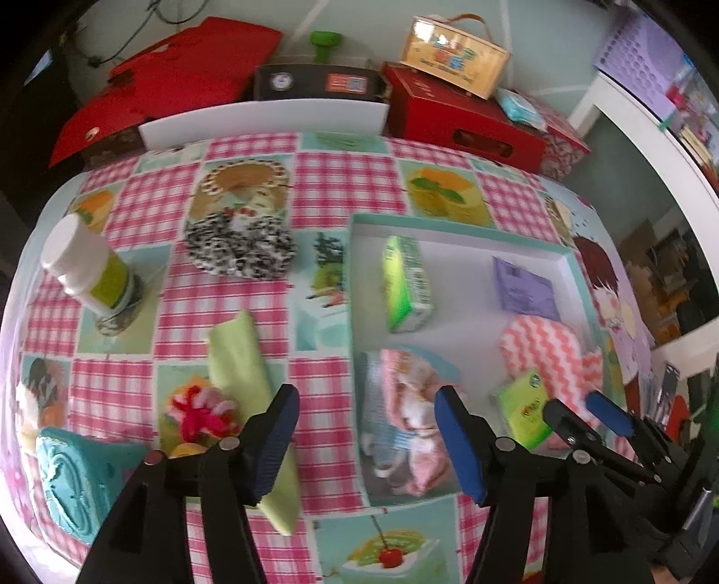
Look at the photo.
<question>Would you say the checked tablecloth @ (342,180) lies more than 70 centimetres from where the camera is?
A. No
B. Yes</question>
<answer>A</answer>
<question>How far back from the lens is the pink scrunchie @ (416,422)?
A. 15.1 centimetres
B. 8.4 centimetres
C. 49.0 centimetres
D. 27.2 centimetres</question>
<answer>A</answer>
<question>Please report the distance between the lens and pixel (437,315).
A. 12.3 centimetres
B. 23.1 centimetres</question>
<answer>B</answer>
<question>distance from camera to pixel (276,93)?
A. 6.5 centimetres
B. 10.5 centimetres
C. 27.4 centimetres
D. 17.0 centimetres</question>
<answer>C</answer>
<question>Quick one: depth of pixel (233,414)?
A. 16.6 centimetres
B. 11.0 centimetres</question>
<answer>A</answer>
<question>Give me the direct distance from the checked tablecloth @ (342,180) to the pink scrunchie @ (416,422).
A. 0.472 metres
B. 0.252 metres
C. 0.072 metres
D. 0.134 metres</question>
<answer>B</answer>
